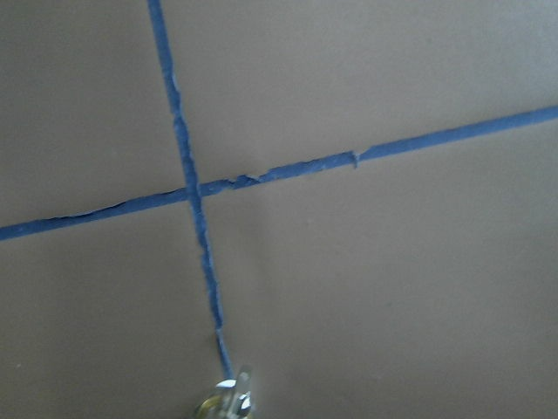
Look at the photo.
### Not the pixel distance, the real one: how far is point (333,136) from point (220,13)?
It comes to 132 millimetres.

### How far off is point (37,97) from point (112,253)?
My estimate is 135 millimetres.

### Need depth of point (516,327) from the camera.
About 306 millimetres.

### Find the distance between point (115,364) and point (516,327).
Just about 306 millimetres.

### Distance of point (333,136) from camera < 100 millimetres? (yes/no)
no

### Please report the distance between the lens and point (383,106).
Roughly 313 millimetres from the viewpoint.

